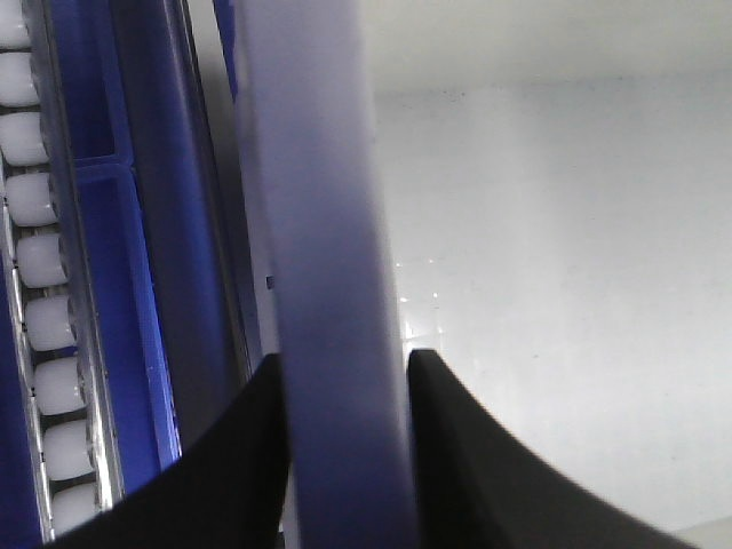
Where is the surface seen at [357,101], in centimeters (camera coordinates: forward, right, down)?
(8.4, 0.1, -2.2)

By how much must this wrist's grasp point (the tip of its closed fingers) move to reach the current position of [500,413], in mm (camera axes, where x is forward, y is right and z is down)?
(161, 73, 51)

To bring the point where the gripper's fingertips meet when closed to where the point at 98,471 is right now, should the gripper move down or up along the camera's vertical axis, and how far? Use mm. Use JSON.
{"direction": "down", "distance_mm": 84}

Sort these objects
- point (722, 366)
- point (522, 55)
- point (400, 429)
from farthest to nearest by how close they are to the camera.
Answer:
point (722, 366), point (522, 55), point (400, 429)

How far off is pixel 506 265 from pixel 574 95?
0.10 metres

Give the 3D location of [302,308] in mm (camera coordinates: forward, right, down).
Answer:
(84, -7, 9)

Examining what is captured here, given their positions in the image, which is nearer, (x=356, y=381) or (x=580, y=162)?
(x=356, y=381)

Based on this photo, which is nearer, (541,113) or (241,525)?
(241,525)

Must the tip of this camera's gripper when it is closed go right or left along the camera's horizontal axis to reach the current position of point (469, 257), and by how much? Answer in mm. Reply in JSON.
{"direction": "right", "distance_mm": 60}

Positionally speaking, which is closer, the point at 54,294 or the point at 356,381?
the point at 356,381

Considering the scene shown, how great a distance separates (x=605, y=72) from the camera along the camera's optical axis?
0.30m

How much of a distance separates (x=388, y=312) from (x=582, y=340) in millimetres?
244

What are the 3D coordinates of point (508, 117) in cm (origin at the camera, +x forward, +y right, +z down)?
(30.3, 8.3, -7.1)

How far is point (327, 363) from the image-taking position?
0.08m

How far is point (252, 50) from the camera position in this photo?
0.273 ft

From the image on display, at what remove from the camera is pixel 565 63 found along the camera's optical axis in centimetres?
28.0

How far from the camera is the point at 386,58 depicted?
0.24m

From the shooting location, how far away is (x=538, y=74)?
29.3 cm

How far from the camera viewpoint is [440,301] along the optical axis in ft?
0.95

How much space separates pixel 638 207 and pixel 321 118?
274mm

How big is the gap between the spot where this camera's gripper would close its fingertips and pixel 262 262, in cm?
15.4

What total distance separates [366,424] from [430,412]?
0.02m

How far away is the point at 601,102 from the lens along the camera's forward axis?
311mm

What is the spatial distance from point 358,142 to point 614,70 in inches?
10.56

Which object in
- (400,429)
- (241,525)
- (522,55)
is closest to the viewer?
(241,525)

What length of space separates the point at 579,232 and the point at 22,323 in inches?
11.49

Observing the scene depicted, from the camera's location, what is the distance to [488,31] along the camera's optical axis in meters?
0.24
